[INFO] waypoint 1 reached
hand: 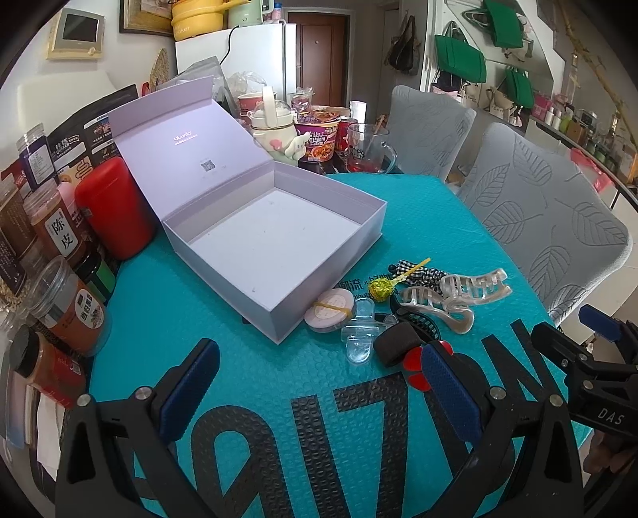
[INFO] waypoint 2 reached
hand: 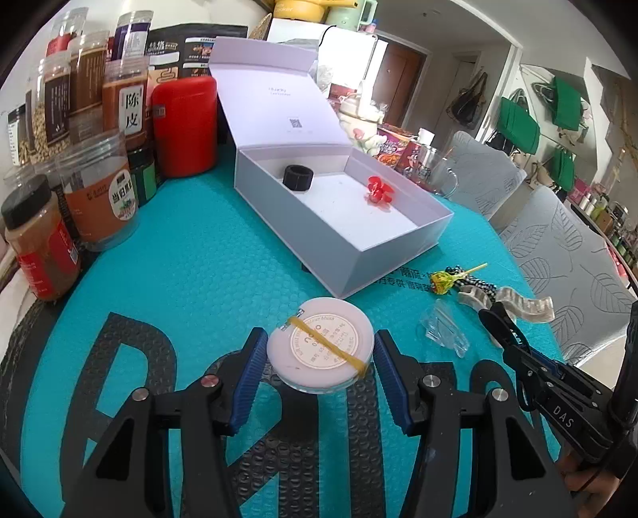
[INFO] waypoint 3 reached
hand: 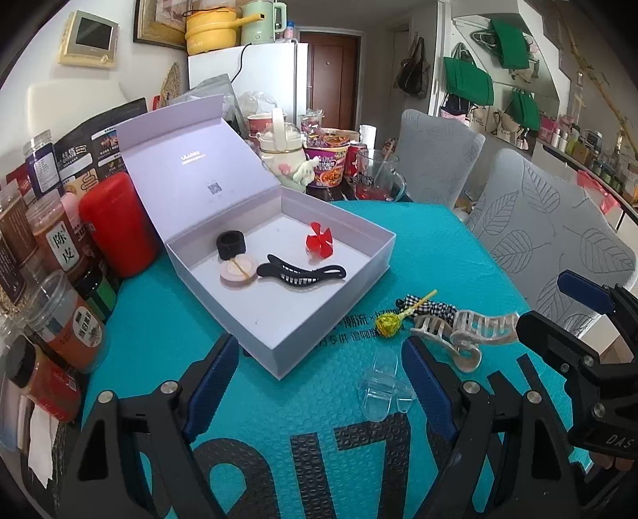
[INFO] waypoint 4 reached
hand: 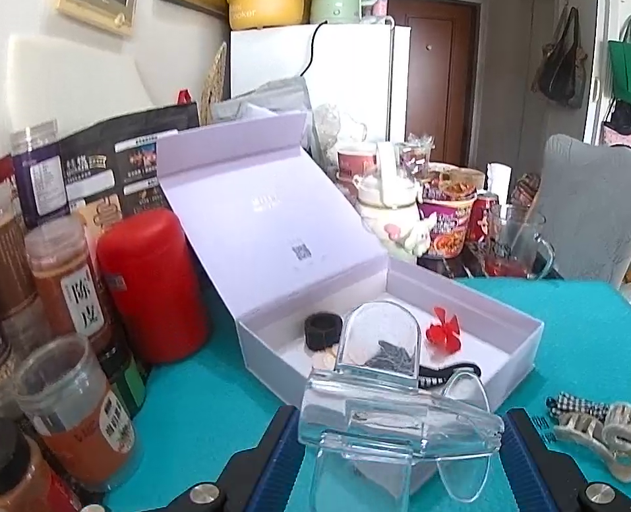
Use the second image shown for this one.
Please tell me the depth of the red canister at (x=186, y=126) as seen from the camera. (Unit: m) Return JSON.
{"result_m": 0.26}
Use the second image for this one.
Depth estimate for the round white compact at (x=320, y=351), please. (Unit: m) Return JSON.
{"result_m": 0.11}
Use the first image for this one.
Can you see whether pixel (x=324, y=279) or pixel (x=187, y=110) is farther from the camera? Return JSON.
{"result": "pixel (x=187, y=110)"}
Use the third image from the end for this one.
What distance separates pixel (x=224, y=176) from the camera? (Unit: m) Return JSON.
{"result_m": 0.33}
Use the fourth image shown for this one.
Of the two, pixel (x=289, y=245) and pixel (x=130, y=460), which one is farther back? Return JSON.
{"result": "pixel (x=289, y=245)"}
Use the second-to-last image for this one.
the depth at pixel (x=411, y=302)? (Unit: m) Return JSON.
{"result_m": 0.27}
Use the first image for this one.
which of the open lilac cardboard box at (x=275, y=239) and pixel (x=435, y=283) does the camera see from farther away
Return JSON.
{"result": "open lilac cardboard box at (x=275, y=239)"}
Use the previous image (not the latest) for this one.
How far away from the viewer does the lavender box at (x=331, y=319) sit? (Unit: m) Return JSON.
{"result_m": 0.25}
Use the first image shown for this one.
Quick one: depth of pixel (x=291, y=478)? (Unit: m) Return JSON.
{"result_m": 0.15}
